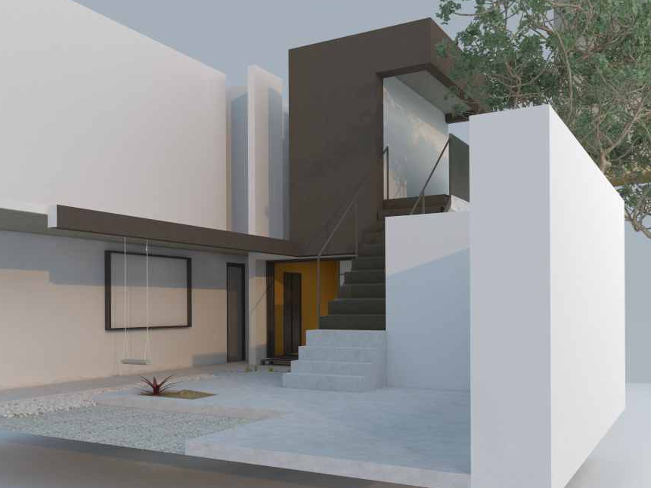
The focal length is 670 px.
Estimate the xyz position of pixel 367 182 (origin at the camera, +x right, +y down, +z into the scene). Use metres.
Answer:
(0.71, -1.04, 11.51)

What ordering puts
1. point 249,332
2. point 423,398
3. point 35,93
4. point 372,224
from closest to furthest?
1. point 423,398
2. point 35,93
3. point 372,224
4. point 249,332

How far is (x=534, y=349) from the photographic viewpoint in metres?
3.92

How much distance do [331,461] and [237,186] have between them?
10.3 m

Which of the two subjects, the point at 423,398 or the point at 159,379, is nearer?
the point at 423,398

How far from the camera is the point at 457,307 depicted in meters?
8.32

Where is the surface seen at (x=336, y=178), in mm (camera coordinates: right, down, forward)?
(187, -1132, 11819)

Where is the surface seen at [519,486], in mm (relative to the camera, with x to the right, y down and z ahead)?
(1166, 1455, 3888)

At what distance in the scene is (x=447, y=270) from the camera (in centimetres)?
843

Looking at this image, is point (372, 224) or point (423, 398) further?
point (372, 224)

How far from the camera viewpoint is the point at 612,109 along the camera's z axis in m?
10.1

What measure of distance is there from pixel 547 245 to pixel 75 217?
582cm

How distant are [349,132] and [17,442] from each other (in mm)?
7096

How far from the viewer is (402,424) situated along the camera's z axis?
19.0 ft

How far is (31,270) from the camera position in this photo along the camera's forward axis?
9.58 meters

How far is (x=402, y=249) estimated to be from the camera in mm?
8762

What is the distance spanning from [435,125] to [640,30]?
598cm

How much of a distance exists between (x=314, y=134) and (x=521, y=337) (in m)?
8.62

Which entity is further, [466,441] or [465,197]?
[465,197]

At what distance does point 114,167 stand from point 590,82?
7.60m

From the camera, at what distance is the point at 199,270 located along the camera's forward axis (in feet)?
41.8

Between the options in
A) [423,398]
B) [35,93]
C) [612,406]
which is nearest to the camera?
[612,406]

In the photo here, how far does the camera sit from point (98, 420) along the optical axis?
6.82m
